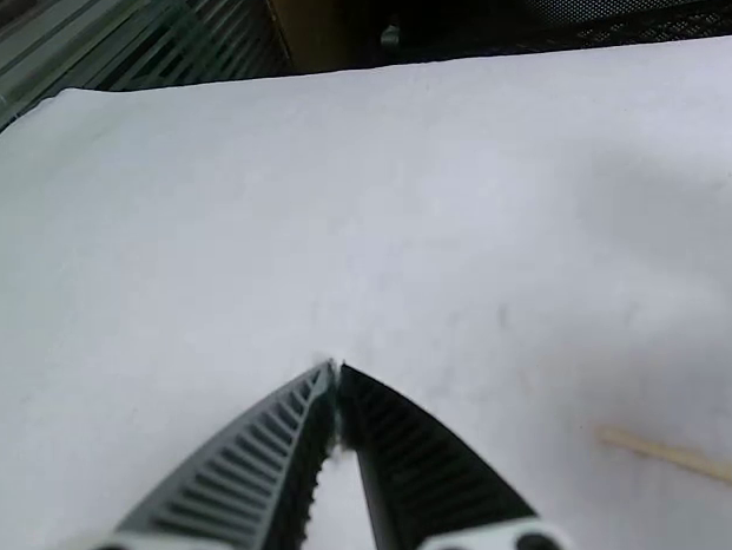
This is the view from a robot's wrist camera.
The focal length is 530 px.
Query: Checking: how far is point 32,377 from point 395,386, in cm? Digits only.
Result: 19.9
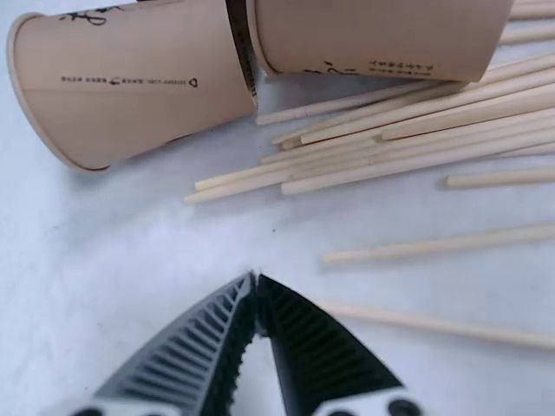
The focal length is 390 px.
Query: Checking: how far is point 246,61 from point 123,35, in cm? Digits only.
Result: 5.5
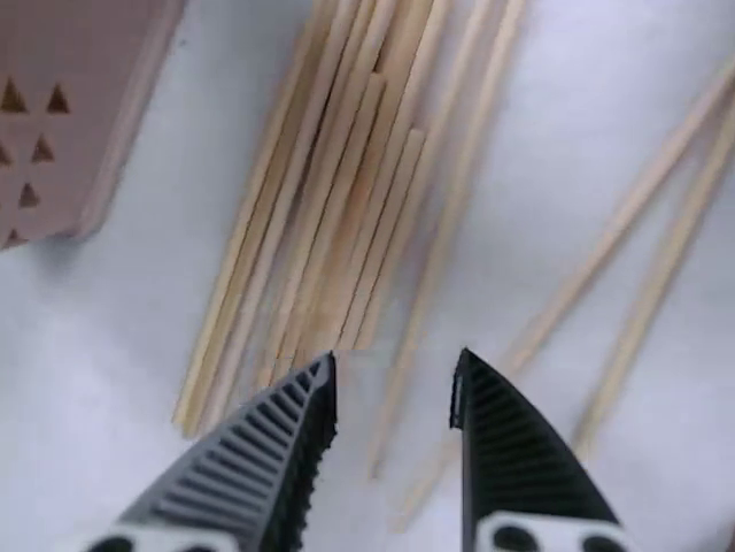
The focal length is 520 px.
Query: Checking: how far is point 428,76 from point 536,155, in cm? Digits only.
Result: 4.1
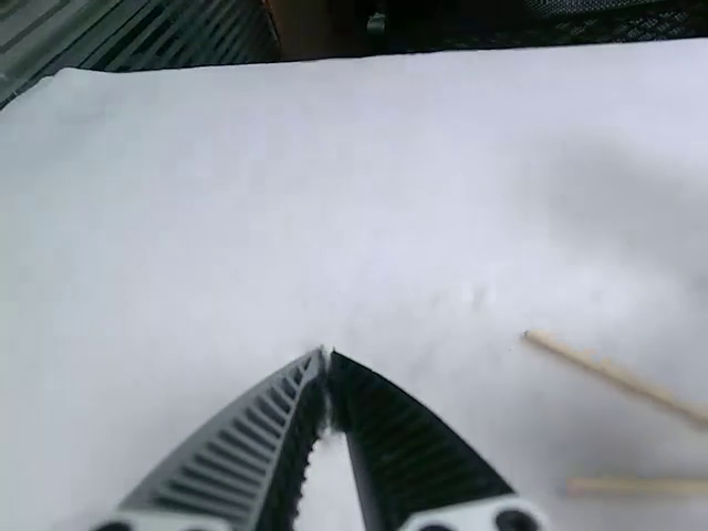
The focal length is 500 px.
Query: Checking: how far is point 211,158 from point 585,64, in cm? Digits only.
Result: 29.1
